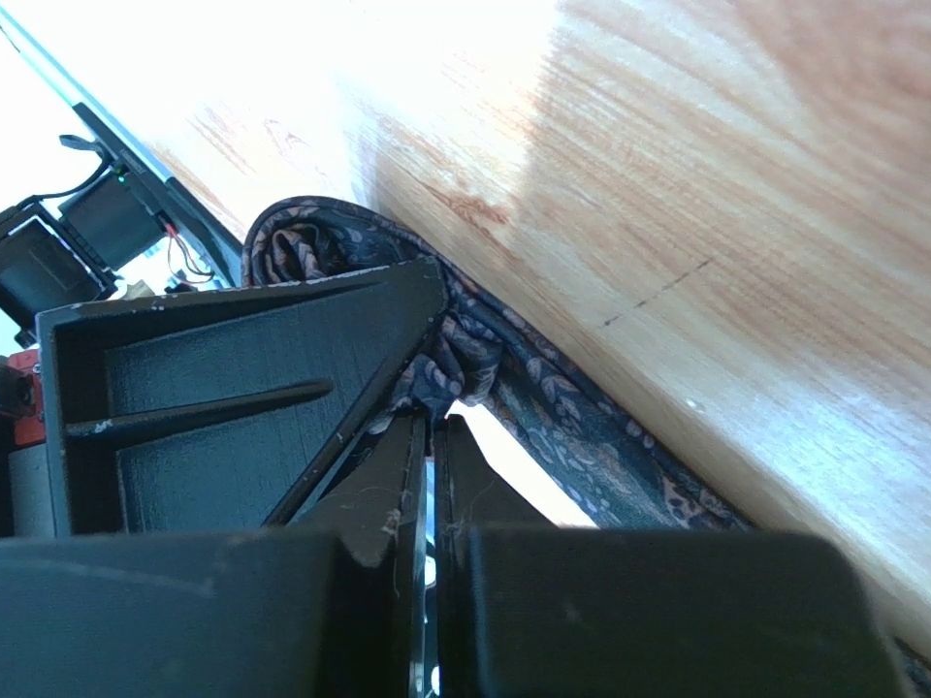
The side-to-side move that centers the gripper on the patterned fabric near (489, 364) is 0.012 meters to the right.
